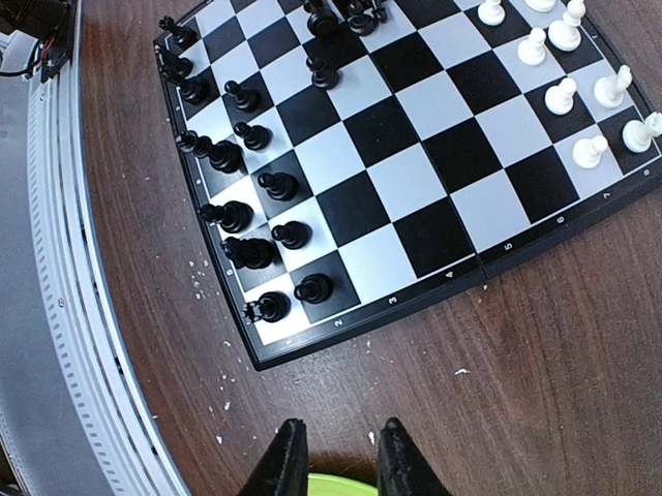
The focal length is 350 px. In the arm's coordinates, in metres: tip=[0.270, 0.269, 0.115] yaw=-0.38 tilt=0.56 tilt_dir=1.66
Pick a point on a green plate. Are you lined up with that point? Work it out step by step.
Green plate: pixel (323, 485)
Going straight down, the gripper lands at: (391, 354)
Offset right in the image ≈ -0.041 m
Offset up in the image ≈ -0.092 m
Image right, in the arm's axes = (cos(yaw), sin(yaw)) = (cos(-0.38), sin(-0.38)) = (0.929, -0.371)
Image up, in the arm's axes = (-sin(yaw), cos(yaw)) = (0.371, 0.929)
Move = offset right * image right + offset up * image up = -0.041 * (0.929, -0.371) + (-0.092) * (0.371, 0.929) = (-0.072, -0.070) m
New position = tip + move = (0.270, 0.269) + (-0.072, -0.070) = (0.198, 0.199) m
Length of the move = sqrt((-0.072)^2 + (-0.070)^2) = 0.100 m
Lined up (within 0.02 m)? 0.100 >= 0.02, so no
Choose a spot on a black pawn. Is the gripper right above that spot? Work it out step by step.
Black pawn: pixel (293, 235)
Going straight down, the gripper lands at: (391, 354)
Offset right in the image ≈ -0.047 m
Offset up in the image ≈ 0.067 m
Image right, in the arm's axes = (cos(yaw), sin(yaw)) = (cos(-0.38), sin(-0.38)) = (0.929, -0.371)
Image up, in the arm's axes = (-sin(yaw), cos(yaw)) = (0.371, 0.929)
Move = offset right * image right + offset up * image up = -0.047 * (0.929, -0.371) + 0.067 * (0.371, 0.929) = (-0.019, 0.080) m
New position = tip + move = (0.270, 0.269) + (-0.019, 0.080) = (0.251, 0.349) m
Length of the move = sqrt((-0.019)^2 + 0.080^2) = 0.082 m
Lined up (within 0.02 m)? 0.082 >= 0.02, so no
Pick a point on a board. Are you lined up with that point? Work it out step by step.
Board: pixel (432, 165)
Going straight down, the gripper lands at: (391, 354)
Offset right in the image ≈ 0.027 m
Offset up in the image ≈ 0.100 m
Image right, in the arm's axes = (cos(yaw), sin(yaw)) = (cos(-0.38), sin(-0.38)) = (0.929, -0.371)
Image up, in the arm's axes = (-sin(yaw), cos(yaw)) = (0.371, 0.929)
Move = offset right * image right + offset up * image up = 0.027 * (0.929, -0.371) + 0.100 * (0.371, 0.929) = (0.062, 0.083) m
New position = tip + move = (0.270, 0.269) + (0.062, 0.083) = (0.332, 0.352) m
Length of the move = sqrt(0.062^2 + 0.083^2) = 0.104 m
Lined up (within 0.02 m)? 0.104 >= 0.02, so no
